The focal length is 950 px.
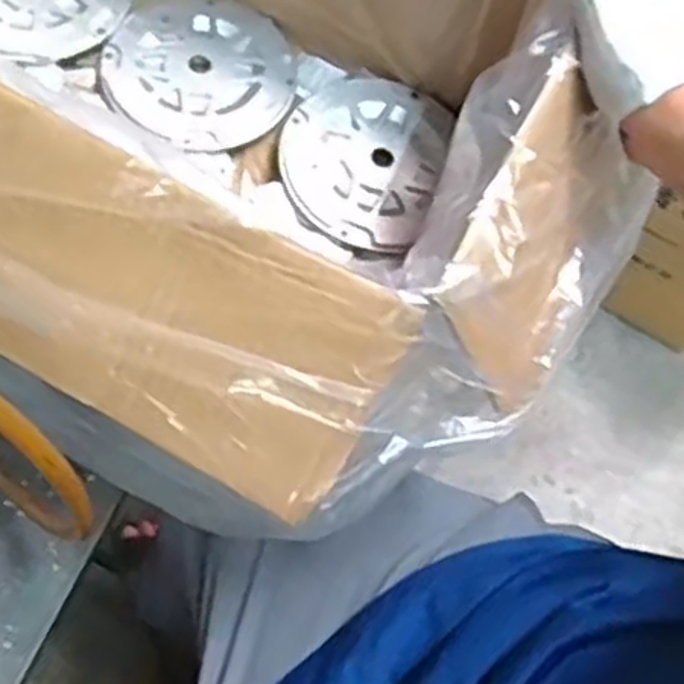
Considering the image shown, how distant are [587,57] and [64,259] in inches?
10.65

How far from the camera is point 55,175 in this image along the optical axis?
426mm

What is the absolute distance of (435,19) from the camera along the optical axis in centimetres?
62.0

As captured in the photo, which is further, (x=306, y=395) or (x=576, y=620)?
(x=576, y=620)

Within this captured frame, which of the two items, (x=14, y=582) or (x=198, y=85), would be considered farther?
(x=198, y=85)

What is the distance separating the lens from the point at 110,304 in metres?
0.433

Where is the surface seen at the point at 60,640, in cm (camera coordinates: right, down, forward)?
(-29.8, 31.5, 98.3)

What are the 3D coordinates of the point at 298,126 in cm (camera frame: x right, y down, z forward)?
(-3.1, -15.0, 65.7)

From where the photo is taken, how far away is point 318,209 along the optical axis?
634mm

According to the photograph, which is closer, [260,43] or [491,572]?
[491,572]

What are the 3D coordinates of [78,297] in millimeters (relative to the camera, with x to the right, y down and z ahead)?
(-124, -21, 435)

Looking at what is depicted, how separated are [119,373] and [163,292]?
4.6 centimetres

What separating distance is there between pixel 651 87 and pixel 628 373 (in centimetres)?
99.5

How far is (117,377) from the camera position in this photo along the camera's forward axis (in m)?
0.442

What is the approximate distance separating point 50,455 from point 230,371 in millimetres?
88

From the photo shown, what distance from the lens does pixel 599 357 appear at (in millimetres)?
1408

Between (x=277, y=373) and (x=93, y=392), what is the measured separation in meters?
0.095

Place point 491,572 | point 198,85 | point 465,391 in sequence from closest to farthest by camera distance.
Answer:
1. point 465,391
2. point 491,572
3. point 198,85

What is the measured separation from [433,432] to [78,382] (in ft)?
0.563

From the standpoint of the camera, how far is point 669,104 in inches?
18.14

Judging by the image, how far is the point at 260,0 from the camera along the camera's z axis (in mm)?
692

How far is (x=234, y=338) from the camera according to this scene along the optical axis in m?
0.428

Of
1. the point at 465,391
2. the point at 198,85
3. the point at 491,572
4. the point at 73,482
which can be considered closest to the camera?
the point at 73,482
